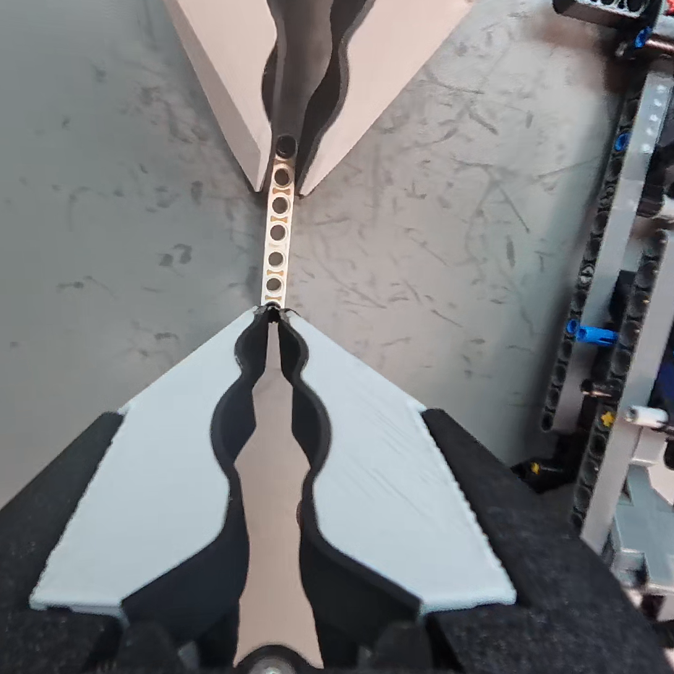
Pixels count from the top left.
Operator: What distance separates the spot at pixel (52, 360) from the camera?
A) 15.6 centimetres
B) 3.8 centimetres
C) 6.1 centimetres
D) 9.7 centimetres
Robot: A) 15.6 centimetres
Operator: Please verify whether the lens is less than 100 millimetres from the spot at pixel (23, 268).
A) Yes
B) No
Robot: B) No
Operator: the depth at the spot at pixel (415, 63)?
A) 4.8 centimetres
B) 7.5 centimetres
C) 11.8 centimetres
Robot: C) 11.8 centimetres
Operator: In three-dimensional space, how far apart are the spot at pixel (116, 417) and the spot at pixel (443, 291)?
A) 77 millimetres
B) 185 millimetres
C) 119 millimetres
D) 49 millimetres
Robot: C) 119 millimetres
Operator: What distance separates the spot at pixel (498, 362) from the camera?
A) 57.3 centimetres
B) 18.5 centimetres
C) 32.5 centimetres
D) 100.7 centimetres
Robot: B) 18.5 centimetres
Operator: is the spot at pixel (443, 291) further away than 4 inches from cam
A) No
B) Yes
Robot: B) Yes
